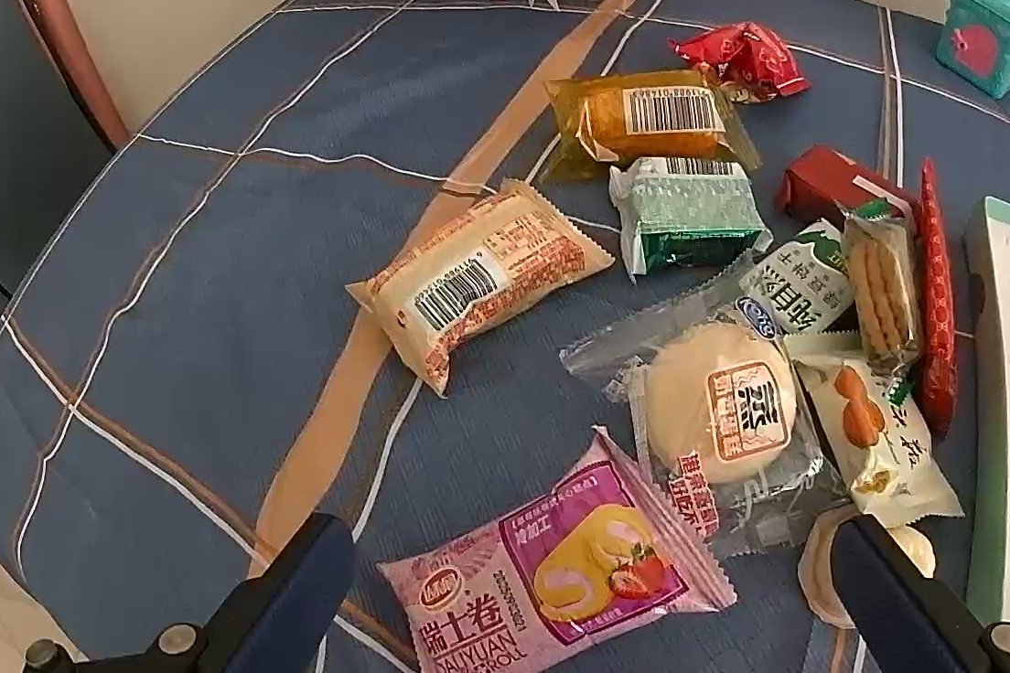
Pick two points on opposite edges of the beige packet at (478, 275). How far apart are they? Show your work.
Real span ≈ 9.3 cm
Endpoints: (393, 343), (560, 212)
Span in the image = √((560 − 393)² + (343 − 212)²) = 212 px
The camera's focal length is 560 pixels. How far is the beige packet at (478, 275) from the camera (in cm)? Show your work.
Distance = focal length × real span ÷ span in the image = 560 × 9.3 ÷ 212 = 24.6 cm
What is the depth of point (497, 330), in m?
0.245
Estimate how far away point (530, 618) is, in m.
0.150
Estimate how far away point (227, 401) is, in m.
0.233
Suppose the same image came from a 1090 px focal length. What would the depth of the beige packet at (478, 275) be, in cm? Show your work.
Distance = focal length × real span ÷ span in the image = 1090 × 9.3 ÷ 212 = 47.8 cm
